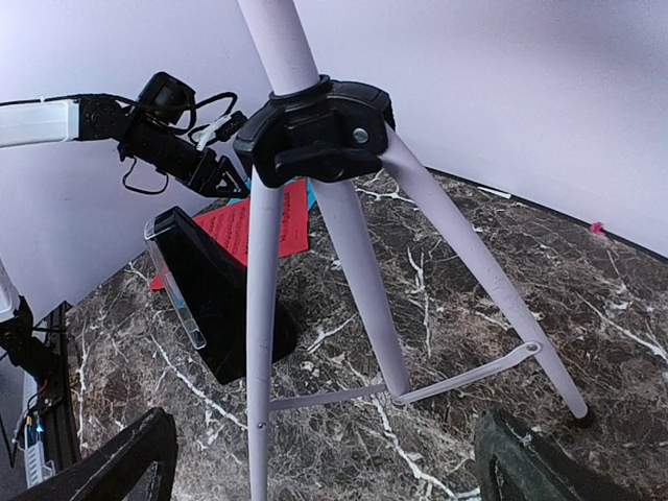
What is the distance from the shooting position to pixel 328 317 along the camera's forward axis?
1.400ft

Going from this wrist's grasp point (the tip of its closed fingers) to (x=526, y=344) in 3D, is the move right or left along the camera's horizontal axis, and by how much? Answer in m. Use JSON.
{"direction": "right", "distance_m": 0.116}

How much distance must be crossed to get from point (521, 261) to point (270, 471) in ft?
1.203

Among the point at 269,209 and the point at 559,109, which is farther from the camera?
the point at 559,109

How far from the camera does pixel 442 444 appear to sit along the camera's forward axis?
0.900ft

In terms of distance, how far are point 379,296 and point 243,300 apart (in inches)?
7.27

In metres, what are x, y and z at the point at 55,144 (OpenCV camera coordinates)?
(-0.528, -0.210, 0.545)

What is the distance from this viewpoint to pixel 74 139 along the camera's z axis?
38.2 cm

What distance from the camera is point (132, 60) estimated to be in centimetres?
57.7

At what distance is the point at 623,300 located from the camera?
30.1 centimetres

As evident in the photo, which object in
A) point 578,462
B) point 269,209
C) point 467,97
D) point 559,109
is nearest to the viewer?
point 269,209

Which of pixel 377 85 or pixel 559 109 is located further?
pixel 377 85

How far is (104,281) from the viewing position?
660 millimetres

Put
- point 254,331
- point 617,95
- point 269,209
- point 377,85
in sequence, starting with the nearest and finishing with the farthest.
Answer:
point 269,209
point 254,331
point 617,95
point 377,85

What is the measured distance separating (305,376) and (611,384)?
31.9 centimetres

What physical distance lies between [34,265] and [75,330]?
0.626 feet

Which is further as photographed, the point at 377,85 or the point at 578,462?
the point at 377,85

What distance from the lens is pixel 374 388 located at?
0.928 ft

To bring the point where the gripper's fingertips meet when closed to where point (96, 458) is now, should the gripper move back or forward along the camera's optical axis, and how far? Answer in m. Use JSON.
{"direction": "back", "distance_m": 0.032}

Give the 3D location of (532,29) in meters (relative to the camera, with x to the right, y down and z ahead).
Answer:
(0.248, -0.264, 0.319)

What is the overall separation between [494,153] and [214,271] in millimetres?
433

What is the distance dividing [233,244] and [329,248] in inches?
7.24

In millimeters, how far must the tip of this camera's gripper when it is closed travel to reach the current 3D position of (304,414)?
270

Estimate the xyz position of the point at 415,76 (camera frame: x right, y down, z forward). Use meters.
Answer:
(0.148, -0.283, 0.519)

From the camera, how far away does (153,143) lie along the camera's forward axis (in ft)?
1.477

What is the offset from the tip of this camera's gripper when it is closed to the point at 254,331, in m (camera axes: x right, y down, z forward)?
(-0.034, -0.014, 0.072)

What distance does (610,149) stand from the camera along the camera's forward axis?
1.080 ft
